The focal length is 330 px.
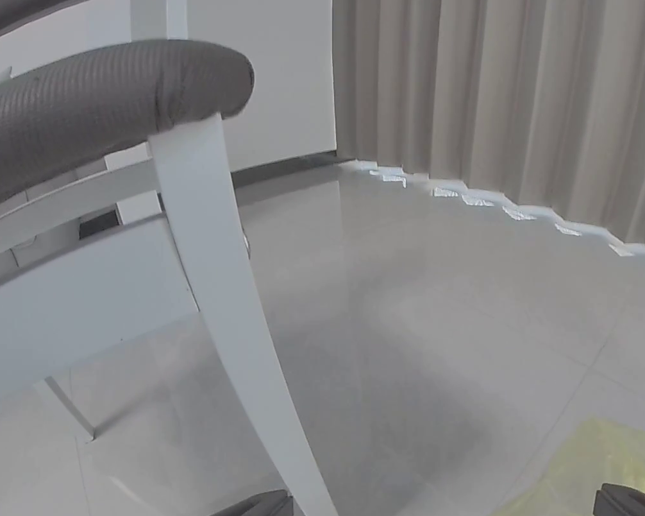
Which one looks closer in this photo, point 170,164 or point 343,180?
point 170,164

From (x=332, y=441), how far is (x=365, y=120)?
1.790m

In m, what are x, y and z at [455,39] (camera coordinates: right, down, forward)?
(0.489, -0.964, 1.258)

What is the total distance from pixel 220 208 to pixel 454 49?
5.098ft

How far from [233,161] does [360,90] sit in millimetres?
778

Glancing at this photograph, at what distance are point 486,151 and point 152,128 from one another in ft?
4.802

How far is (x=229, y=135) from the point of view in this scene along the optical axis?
1.772 metres

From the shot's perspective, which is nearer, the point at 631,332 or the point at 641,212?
the point at 631,332

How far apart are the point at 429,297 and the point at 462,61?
114.1cm

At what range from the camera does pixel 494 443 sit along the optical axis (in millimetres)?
383

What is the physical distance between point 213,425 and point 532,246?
1.004 metres

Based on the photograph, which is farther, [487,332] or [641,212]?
[641,212]

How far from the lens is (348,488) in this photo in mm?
376

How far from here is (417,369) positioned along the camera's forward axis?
548mm

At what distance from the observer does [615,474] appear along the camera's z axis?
119mm

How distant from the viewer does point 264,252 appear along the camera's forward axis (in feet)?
3.596

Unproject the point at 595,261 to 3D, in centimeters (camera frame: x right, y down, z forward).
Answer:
(83.7, -2.8, 81.5)

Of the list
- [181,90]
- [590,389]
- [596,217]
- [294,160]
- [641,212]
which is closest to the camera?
[181,90]

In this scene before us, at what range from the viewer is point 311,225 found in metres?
1.246

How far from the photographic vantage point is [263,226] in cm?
130.1

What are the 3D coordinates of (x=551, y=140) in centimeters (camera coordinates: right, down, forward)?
(81.9, -49.6, 105.7)

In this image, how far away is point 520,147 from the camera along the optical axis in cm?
114.6

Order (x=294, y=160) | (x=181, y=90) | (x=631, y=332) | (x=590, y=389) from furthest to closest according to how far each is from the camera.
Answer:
(x=294, y=160)
(x=631, y=332)
(x=590, y=389)
(x=181, y=90)
